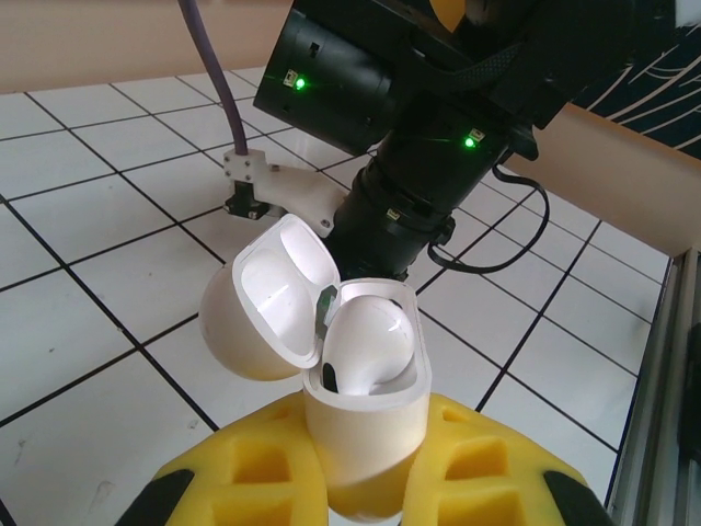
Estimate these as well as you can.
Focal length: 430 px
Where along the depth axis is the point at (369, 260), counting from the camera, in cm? 25.4cm.
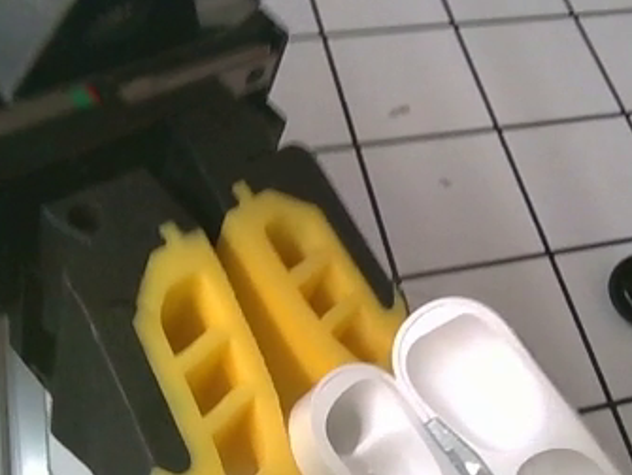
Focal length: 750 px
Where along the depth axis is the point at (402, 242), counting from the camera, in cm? 45.2cm.
